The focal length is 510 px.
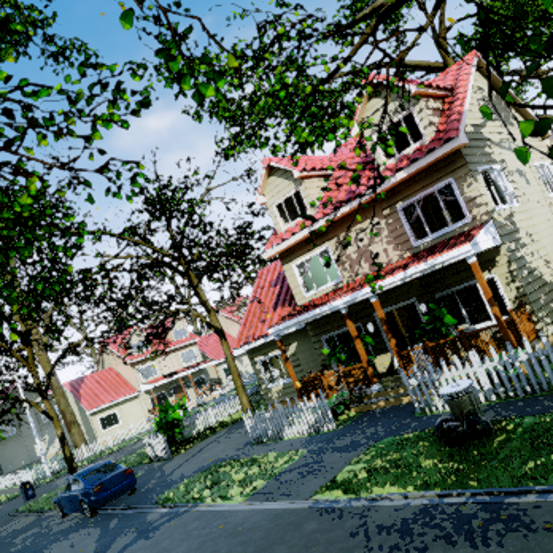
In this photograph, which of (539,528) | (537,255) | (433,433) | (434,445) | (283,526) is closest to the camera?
(539,528)

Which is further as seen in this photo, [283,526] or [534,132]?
[283,526]

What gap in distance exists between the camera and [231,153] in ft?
31.7

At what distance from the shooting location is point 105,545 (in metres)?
12.4

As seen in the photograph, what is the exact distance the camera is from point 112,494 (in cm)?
1620

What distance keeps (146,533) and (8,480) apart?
35565 mm

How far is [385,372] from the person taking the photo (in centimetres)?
1772

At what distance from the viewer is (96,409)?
4501 cm

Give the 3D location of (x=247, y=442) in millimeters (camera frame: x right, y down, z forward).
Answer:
(-1109, 6092, 18359)

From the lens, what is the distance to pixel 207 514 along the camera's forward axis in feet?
38.9

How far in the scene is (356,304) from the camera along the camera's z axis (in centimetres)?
1804

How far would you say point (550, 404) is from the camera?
9918 millimetres

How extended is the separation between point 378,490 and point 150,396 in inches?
1675

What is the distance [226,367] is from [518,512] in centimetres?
5131

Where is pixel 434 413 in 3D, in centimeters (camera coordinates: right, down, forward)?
(382, 338, 1247)

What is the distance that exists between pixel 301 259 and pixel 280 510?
1070cm

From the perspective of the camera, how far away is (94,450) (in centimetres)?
3996

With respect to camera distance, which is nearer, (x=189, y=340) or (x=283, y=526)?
(x=283, y=526)

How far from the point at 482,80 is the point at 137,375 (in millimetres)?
40029

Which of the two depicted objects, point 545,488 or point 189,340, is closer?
point 545,488

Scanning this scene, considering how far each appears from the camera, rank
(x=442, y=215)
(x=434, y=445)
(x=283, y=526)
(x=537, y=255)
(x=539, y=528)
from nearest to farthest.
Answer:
(x=539, y=528), (x=283, y=526), (x=434, y=445), (x=537, y=255), (x=442, y=215)

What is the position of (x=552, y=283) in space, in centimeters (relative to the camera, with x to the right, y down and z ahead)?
(828, 25, 1569)

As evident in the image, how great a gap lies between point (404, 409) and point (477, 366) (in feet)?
9.80
